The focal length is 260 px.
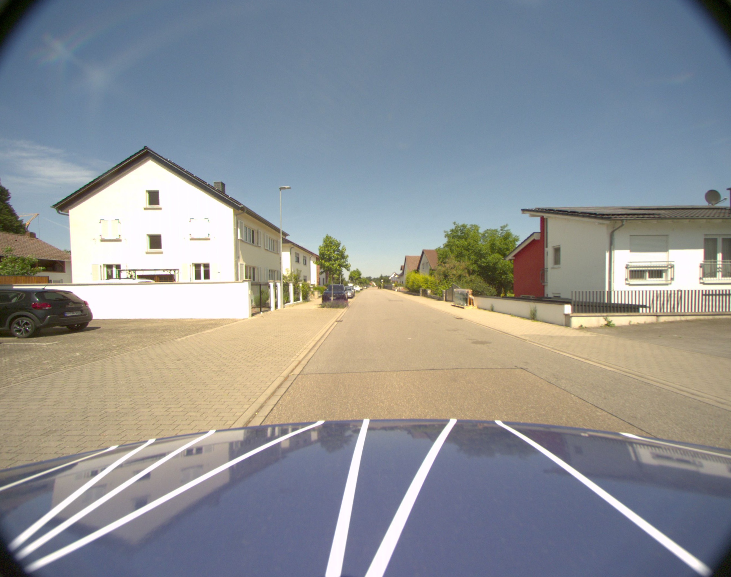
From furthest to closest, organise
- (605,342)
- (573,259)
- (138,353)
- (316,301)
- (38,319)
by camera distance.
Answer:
1. (316,301)
2. (573,259)
3. (38,319)
4. (605,342)
5. (138,353)

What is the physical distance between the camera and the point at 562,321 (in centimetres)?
929

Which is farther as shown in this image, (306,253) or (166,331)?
(306,253)

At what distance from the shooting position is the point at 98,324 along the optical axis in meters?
11.3

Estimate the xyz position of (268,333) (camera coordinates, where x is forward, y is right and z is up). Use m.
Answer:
(9.19, -3.53, -1.51)

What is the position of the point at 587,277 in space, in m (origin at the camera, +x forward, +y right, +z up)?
(12.73, 10.94, 0.71)

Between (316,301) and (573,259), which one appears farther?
(316,301)

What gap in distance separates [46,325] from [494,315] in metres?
16.8

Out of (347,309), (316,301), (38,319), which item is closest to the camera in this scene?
(38,319)

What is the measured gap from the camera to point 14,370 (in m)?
5.18

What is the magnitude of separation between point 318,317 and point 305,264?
1007 inches

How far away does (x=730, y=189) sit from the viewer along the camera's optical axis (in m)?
12.3

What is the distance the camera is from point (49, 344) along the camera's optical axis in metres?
7.41

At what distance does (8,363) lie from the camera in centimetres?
567

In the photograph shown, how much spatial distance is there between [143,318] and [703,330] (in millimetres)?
21395

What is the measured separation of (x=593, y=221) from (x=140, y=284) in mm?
22878

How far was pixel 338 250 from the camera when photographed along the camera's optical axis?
19.3 meters

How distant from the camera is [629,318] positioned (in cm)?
892

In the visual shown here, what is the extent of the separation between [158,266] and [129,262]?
1.95m

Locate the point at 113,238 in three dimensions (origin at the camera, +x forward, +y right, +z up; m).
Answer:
(16.47, -16.25, 3.40)

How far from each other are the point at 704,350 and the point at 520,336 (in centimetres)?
378

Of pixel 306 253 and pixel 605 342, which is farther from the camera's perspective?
pixel 306 253

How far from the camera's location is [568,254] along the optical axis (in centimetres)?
1388
